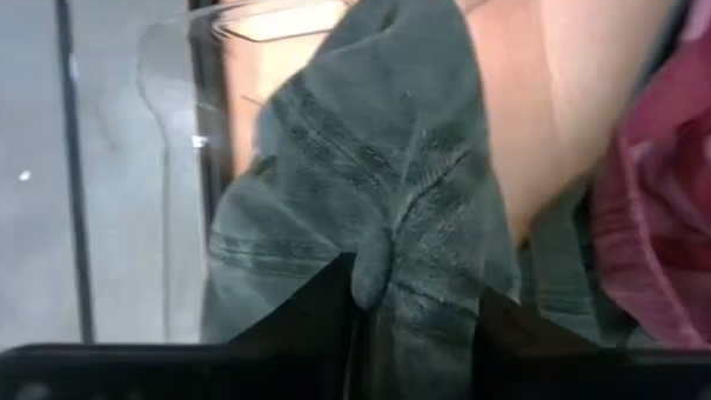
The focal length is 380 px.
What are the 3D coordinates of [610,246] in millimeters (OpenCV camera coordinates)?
(118, 22, 175)

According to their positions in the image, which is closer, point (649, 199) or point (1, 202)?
point (649, 199)

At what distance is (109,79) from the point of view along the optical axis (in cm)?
144.3

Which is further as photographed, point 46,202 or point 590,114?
point 46,202

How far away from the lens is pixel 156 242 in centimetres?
136.1

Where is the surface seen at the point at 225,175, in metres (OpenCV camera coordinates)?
(-0.105, -0.019, 0.306)

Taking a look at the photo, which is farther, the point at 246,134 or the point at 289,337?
the point at 246,134

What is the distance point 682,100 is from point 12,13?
2266mm

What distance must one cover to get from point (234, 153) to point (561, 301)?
252 mm

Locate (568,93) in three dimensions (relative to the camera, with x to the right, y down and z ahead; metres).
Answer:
(0.139, -0.069, 0.246)

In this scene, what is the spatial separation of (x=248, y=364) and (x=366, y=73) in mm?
90

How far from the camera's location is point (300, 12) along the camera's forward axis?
0.995 ft

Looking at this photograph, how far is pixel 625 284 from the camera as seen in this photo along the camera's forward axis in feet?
0.557

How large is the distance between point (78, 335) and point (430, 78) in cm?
183.0

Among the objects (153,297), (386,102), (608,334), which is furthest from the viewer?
(153,297)

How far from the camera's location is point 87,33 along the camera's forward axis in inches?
58.29

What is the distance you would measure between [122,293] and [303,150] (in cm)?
158.2

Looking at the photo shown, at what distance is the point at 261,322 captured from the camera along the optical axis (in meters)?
0.063

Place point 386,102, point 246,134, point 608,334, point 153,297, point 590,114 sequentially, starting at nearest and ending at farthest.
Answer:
point 386,102 < point 608,334 < point 590,114 < point 246,134 < point 153,297

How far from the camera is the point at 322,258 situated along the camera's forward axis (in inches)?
4.53

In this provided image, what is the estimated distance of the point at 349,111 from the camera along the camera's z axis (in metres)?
0.108

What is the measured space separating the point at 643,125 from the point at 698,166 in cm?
4.1

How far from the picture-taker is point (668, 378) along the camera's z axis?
3.5 centimetres
